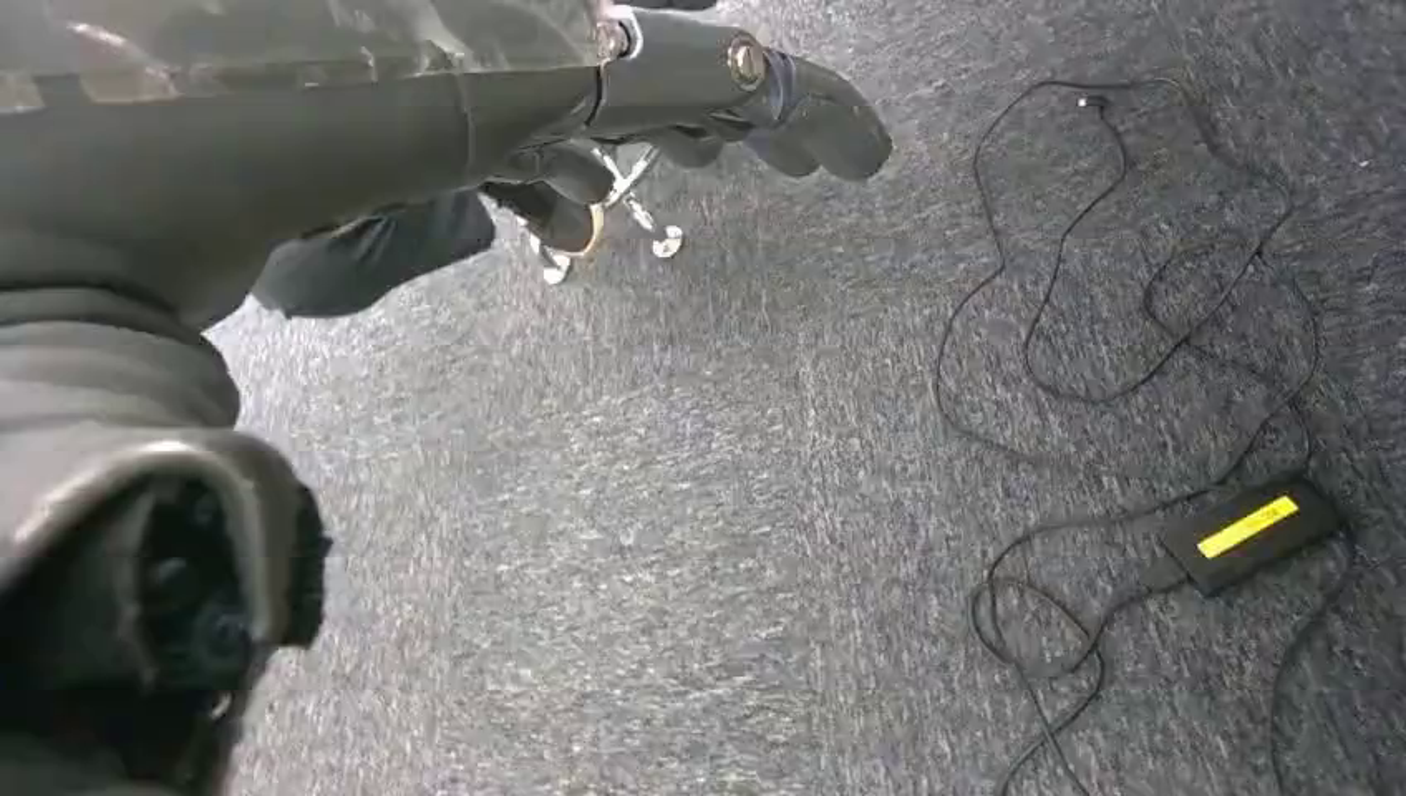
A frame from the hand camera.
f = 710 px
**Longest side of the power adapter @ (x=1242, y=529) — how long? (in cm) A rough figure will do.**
close to 12 centimeters

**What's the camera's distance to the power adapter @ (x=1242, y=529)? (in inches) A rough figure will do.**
Around 22 inches.

